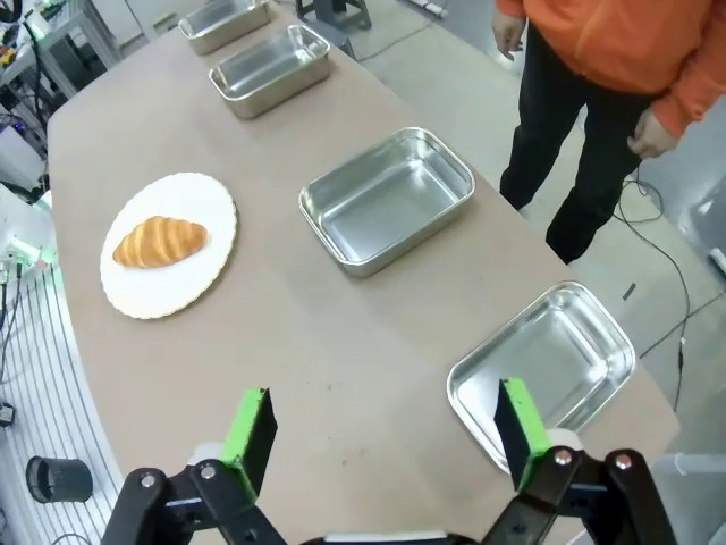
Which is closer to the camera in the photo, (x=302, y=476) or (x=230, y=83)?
(x=302, y=476)

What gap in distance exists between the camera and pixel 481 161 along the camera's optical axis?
5.246ft

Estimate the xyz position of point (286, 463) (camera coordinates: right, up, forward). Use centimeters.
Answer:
(-8.2, -19.3, 40.1)

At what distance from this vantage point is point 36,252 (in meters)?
0.710

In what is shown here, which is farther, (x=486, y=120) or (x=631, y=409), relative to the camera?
(x=486, y=120)

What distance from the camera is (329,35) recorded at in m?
1.362

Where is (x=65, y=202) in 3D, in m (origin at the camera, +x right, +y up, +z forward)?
(-0.543, 0.143, 0.598)

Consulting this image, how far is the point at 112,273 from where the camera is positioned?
50.6 cm

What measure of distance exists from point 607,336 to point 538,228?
3.721 feet

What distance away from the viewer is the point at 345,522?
1.219 ft

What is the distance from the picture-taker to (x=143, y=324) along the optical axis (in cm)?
48.3

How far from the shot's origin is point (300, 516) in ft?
1.242

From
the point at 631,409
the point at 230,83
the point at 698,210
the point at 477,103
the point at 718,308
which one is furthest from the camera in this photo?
the point at 477,103

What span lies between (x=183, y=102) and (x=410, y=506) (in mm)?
718

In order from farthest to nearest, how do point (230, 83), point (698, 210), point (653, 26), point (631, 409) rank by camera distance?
point (698, 210)
point (230, 83)
point (653, 26)
point (631, 409)

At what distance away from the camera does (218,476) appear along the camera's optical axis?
0.097m

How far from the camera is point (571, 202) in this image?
105.2cm

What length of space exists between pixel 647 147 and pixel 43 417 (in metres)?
1.258

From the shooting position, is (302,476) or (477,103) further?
(477,103)

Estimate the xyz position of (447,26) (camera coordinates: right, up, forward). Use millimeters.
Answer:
(479, 1453, 1996)

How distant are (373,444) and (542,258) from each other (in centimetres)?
28.6

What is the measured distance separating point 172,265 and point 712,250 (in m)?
1.834

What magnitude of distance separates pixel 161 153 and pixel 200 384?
39.1cm
